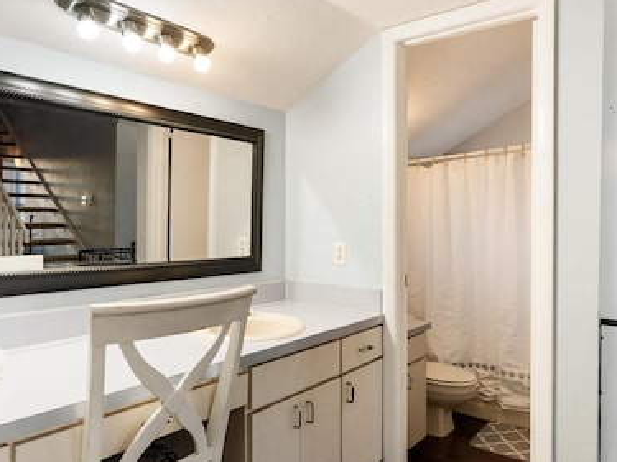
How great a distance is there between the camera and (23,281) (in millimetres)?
1530

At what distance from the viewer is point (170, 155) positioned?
2014 millimetres

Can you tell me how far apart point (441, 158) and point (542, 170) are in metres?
1.59

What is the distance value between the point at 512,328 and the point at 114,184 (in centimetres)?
254

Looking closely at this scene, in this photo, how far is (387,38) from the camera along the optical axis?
2.15m

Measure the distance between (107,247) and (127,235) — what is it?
0.09 m

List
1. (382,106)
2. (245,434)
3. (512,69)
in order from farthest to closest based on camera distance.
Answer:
(512,69)
(382,106)
(245,434)

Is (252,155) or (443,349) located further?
(443,349)

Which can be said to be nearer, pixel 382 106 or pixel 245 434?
pixel 245 434

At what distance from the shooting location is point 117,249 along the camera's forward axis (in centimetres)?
181

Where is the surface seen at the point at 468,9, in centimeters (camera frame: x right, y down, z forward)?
(65, -91, 193)

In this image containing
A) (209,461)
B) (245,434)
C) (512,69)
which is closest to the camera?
(209,461)

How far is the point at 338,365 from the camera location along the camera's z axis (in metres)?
1.86

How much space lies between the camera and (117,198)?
180 cm

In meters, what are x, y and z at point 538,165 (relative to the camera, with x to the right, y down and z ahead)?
(0.87, -0.25, 1.77)

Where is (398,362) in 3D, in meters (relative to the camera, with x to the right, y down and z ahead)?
(0.42, 0.61, 2.14)

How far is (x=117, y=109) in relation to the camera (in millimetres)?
1802

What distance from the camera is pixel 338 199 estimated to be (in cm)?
231

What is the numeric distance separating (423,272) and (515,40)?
1.61 metres

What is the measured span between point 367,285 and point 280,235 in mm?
570

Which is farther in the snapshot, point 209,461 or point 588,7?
point 588,7

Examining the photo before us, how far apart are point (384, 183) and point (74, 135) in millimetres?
1279

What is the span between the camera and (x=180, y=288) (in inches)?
80.4
